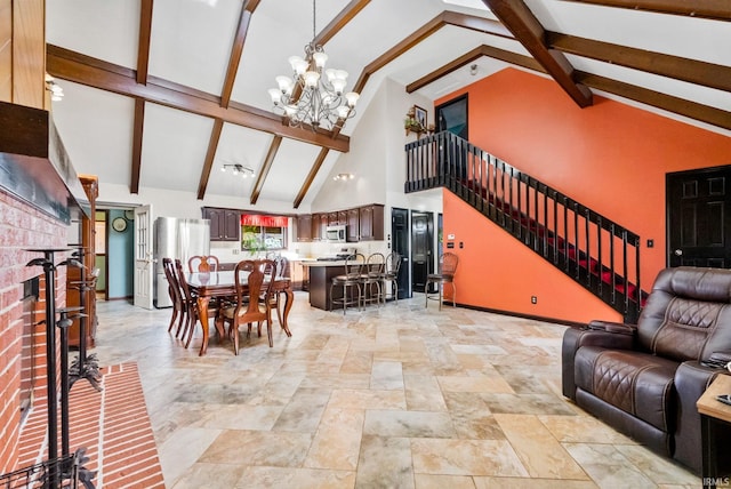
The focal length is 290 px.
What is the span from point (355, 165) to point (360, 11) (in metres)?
3.22

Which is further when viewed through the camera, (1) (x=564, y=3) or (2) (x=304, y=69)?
(2) (x=304, y=69)

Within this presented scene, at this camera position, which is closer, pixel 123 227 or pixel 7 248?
pixel 7 248

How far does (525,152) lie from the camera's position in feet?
18.1

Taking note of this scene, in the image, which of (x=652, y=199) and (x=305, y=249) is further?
(x=305, y=249)

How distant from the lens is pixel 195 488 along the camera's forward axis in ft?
4.60

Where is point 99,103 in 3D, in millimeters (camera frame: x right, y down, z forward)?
(-4419, -2347, 4875)

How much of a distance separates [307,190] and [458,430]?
742 cm

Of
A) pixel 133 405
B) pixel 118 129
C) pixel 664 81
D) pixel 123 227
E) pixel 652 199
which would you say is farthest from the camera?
pixel 123 227

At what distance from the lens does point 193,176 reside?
6.62 meters

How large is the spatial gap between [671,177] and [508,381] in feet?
13.0

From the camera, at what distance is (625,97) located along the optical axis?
3.94 meters

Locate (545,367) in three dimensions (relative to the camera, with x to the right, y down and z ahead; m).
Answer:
(1.74, 1.19, 2.83)

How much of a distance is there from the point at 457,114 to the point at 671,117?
4.10 meters

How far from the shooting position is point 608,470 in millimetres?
1511

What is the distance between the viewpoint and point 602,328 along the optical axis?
7.17 feet

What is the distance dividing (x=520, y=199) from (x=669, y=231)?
6.36 feet

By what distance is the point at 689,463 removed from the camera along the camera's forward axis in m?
1.48

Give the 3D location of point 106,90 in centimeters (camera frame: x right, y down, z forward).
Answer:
(-408, -242, 462)

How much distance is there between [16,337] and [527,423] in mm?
2941

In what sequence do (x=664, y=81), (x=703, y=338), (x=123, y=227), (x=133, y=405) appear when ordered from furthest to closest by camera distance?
(x=123, y=227) > (x=664, y=81) > (x=133, y=405) > (x=703, y=338)

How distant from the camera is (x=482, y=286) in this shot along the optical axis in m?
5.30

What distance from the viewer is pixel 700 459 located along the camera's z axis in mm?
1433
